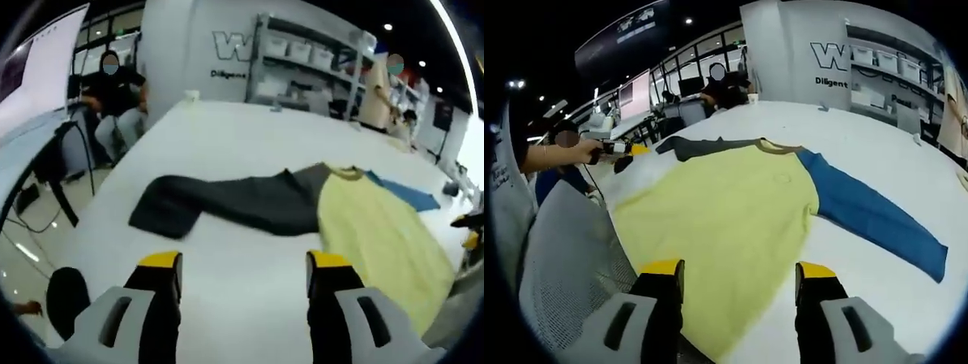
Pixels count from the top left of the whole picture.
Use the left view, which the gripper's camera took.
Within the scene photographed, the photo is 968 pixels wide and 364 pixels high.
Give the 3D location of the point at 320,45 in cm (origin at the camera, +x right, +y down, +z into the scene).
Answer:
(133.7, -230.6, 203.3)

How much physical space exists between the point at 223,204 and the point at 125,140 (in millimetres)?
1551

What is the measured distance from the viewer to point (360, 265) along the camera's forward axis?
17.3cm

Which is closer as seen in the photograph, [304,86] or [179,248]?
[179,248]

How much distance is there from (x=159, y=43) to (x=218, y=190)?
2.52 meters

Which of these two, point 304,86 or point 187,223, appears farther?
point 304,86

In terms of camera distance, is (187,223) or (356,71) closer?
(187,223)

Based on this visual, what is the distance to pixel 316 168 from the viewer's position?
0.38 m

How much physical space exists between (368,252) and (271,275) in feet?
0.51

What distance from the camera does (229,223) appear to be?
0.750 ft

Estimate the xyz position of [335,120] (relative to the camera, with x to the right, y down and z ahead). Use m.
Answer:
(0.646, -0.421, 1.019)

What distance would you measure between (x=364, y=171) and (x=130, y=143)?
170.9 cm

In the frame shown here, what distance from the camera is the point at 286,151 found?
45.2 centimetres

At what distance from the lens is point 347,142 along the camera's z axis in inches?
24.78

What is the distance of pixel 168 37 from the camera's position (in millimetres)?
1561

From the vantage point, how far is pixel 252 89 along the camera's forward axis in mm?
2084

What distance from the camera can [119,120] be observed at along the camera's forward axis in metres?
1.22
